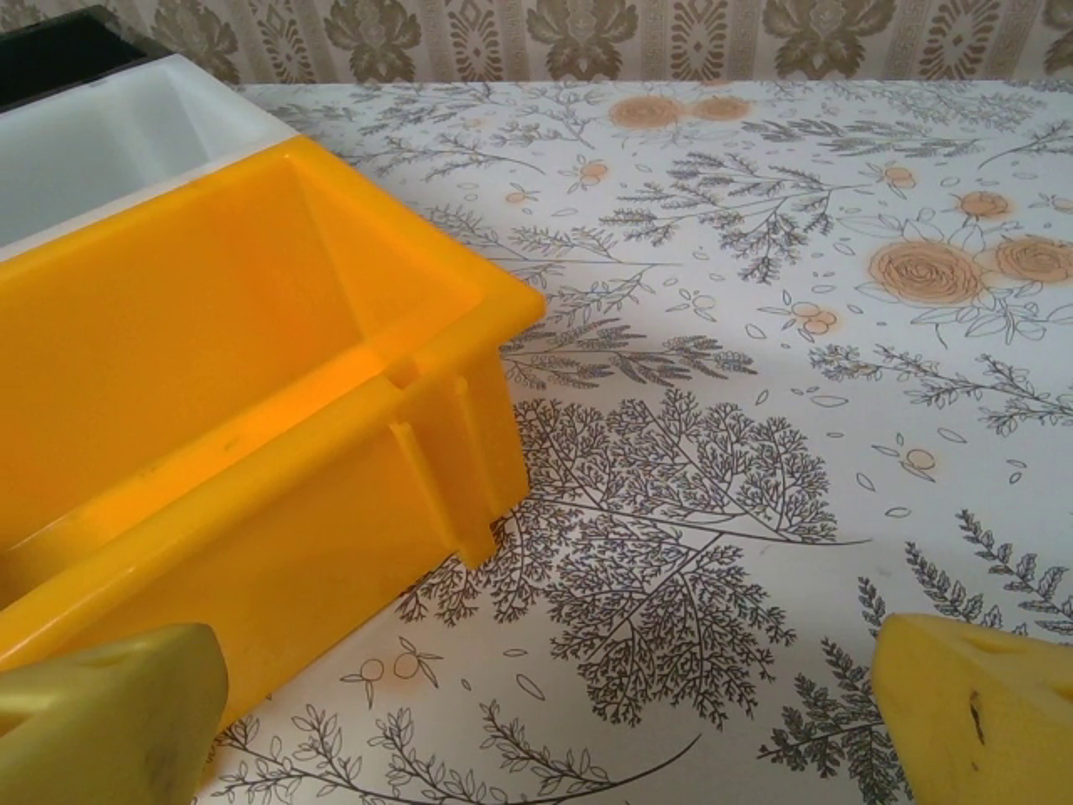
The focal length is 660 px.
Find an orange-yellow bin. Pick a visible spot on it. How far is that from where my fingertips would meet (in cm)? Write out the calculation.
Where the fingertips would meet: pixel (549, 651), depth ≈ 9.3 cm
Orange-yellow bin: pixel (259, 423), depth ≈ 22.4 cm
Ahead = object depth − fingertip depth = 22.4 − 9.3 = 13.1 cm
Right of the fingertips ≈ -9.8 cm
Down from the fingertips ≈ -2.8 cm
Distance = √(ahead² + right² + down²) = √(13.1² + (-9.8)² + (-2.8)²) = 16.6 cm
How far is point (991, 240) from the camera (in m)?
0.26
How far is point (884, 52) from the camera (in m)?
0.37
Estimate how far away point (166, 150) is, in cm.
27.0
